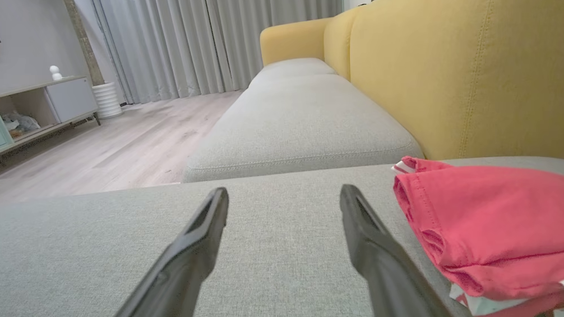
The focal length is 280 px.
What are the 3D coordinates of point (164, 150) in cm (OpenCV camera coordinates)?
(-76.2, -5.2, 179.3)

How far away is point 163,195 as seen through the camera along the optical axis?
416mm

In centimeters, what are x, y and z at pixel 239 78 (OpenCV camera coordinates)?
(-54.4, -102.8, 361.9)

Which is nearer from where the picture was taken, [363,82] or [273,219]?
[273,219]

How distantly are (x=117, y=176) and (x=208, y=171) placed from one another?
3.819ft

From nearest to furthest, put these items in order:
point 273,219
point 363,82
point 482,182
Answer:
point 482,182, point 273,219, point 363,82

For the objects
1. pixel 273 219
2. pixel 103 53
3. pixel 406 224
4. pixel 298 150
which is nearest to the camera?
pixel 406 224

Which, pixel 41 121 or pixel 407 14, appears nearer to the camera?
pixel 407 14

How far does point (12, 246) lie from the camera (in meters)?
0.334

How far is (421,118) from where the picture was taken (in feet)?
2.105

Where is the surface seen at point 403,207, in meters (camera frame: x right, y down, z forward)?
(0.111, 0.045, 0.249)

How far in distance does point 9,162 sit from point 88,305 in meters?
2.613

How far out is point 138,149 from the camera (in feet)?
6.113

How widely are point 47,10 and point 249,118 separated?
10.320ft

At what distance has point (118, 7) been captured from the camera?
10.911 ft

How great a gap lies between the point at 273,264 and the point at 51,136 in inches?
127.99

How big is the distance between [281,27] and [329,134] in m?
2.381

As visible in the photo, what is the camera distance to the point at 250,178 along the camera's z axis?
46.0cm

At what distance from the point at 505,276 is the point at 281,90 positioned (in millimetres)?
1031

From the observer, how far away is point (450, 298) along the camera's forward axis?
0.194 metres

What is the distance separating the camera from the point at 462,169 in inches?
9.66

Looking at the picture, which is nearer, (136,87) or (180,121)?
(180,121)

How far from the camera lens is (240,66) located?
3.561m
